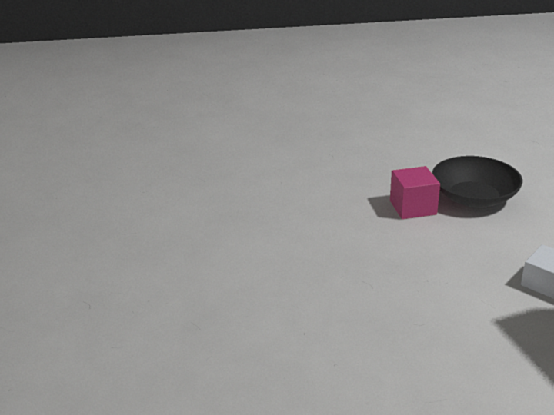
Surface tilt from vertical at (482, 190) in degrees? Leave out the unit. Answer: 90
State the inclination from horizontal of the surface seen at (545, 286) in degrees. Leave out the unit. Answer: 90
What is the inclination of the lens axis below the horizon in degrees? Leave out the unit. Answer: 32
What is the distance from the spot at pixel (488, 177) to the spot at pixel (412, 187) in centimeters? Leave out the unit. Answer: 10
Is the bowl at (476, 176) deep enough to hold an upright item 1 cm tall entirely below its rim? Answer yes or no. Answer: yes
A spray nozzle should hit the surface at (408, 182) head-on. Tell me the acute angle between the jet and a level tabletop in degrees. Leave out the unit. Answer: 90
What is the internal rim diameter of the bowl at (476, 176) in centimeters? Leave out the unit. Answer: 8
